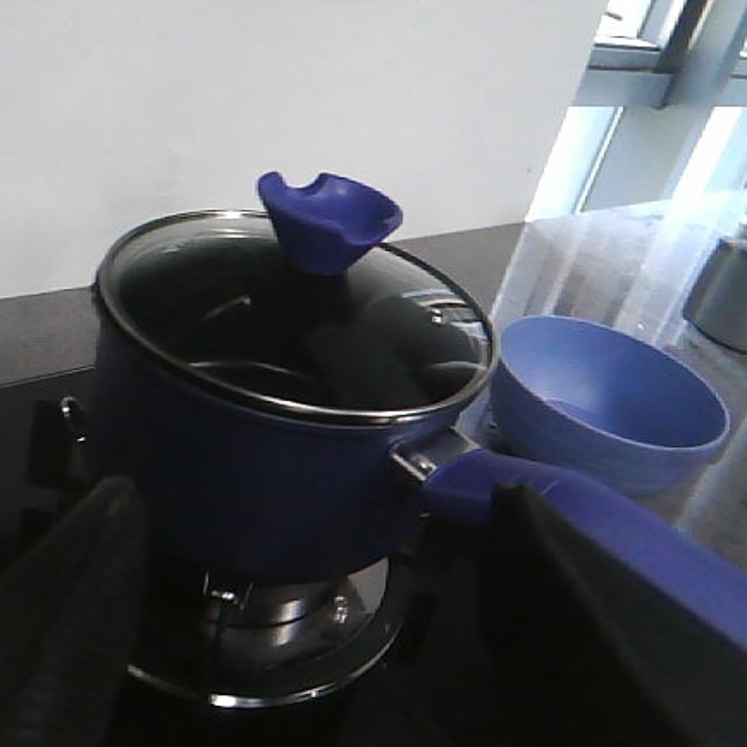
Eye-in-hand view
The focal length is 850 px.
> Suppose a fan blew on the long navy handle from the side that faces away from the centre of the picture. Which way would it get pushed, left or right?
left
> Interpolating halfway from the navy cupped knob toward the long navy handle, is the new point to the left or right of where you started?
right
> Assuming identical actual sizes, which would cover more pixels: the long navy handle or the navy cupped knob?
the long navy handle
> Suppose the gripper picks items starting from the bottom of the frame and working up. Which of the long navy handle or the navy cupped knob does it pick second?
the navy cupped knob
